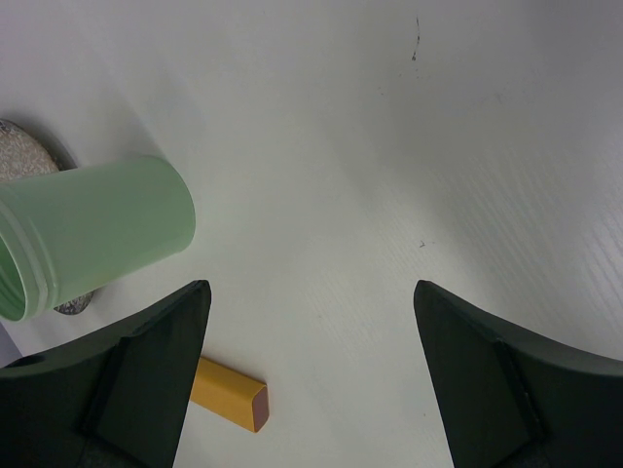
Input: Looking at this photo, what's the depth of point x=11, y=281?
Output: Somewhere near 310 mm.
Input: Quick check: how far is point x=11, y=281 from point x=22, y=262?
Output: 82 mm or so.
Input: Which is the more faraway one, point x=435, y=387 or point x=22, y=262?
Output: Farther: point x=22, y=262
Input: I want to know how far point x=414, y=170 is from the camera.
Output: Estimated at 255 mm.
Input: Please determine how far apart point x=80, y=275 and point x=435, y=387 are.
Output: They're about 272 mm apart.
